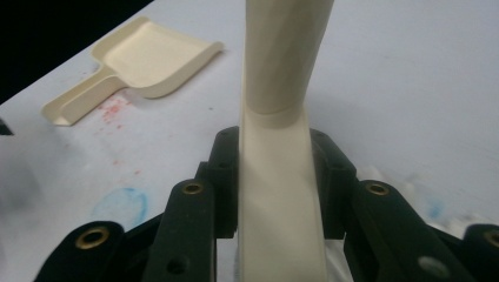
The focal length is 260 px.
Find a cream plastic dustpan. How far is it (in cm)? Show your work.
Location: (147, 55)
Edge pixels: (50, 120), (184, 35)
Apparent size = √((184 - 50)² + (120 - 35)²) = 159 px
Physical size ≈ 18.3 cm
Depth = focal length × physical size / apparent size = 260 × 18.3 / 159 = 29.9 cm
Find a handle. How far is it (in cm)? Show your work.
Location: (68, 108)
Edge pixels: (50, 121), (115, 74)
Apparent size = √((115 - 50)² + (121 - 74)²) = 80 px
Physical size ≈ 8.6 cm
Depth = focal length × physical size / apparent size = 260 × 8.6 / 80 = 27.9 cm
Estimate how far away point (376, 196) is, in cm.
6.8
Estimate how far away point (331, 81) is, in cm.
22.0
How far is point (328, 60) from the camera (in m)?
0.237
